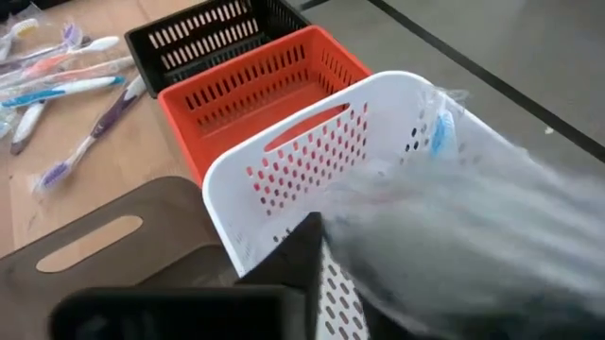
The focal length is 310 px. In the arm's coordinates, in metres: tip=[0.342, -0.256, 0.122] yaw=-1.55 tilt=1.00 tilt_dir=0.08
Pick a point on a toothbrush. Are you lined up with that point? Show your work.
Toothbrush: pixel (58, 174)
Spot straight below the gripper: (335, 301)
Gap right in the image ≈ -0.236 m
Gap up in the image ≈ 0.105 m
Image right, in the arm's axes = (cos(yaw), sin(yaw)) = (cos(-1.55), sin(-1.55)) = (0.021, -1.000)
Image up, in the arm's axes = (-sin(yaw), cos(yaw)) = (1.000, 0.021)
Move = gap right * image right + gap up * image up = -0.236 * (0.021, -1.000) + 0.105 * (1.000, 0.021) = (0.100, 0.238) m
Goal = tip + move = (0.342, -0.256) + (0.100, 0.238) = (0.442, -0.018) m
Length of the move = sqrt(0.100^2 + 0.238^2) = 0.258 m
Lined up (within 0.02 m)? 0.258 >= 0.02, so no
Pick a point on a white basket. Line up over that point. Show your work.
White basket: pixel (259, 182)
Spot straight below the gripper: (335, 301)
Gap right in the image ≈ -0.044 m
Gap up in the image ≈ 0.060 m
Image right, in the arm's axes = (cos(yaw), sin(yaw)) = (cos(-1.55), sin(-1.55)) = (0.021, -1.000)
Image up, in the arm's axes = (-sin(yaw), cos(yaw)) = (1.000, 0.021)
Move = gap right * image right + gap up * image up = -0.044 * (0.021, -1.000) + 0.060 * (1.000, 0.021) = (0.059, 0.045) m
Goal = tip + move = (0.342, -0.256) + (0.059, 0.045) = (0.401, -0.211) m
Length of the move = sqrt(0.059^2 + 0.045^2) = 0.074 m
Lined up already (within 0.02 m)? 0.074 >= 0.02, so no
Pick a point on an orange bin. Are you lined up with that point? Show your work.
Orange bin: pixel (233, 99)
Spot straight below the gripper: (335, 301)
Gap right in the image ≈ -0.082 m
Gap up in the image ≈ 0.166 m
Image right, in the arm's axes = (cos(yaw), sin(yaw)) = (cos(-1.55), sin(-1.55)) = (0.021, -1.000)
Image up, in the arm's axes = (-sin(yaw), cos(yaw)) = (1.000, 0.021)
Move = gap right * image right + gap up * image up = -0.082 * (0.021, -1.000) + 0.166 * (1.000, 0.021) = (0.164, 0.085) m
Goal = tip + move = (0.342, -0.256) + (0.164, 0.085) = (0.506, -0.171) m
Length of the move = sqrt(0.164^2 + 0.085^2) = 0.185 m
Lined up (within 0.02 m)? 0.185 >= 0.02, so no
